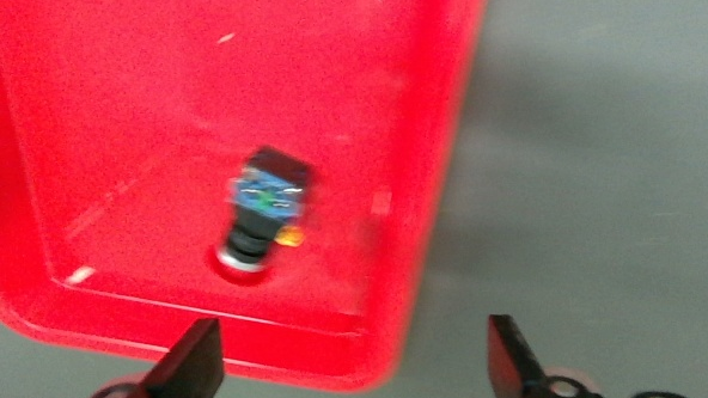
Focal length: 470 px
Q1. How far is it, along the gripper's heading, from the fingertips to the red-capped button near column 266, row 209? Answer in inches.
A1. 3.3 inches.

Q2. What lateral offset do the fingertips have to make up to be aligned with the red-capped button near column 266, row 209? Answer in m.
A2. Left by 0.053 meters.

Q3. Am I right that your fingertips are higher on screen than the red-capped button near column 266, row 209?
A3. No.

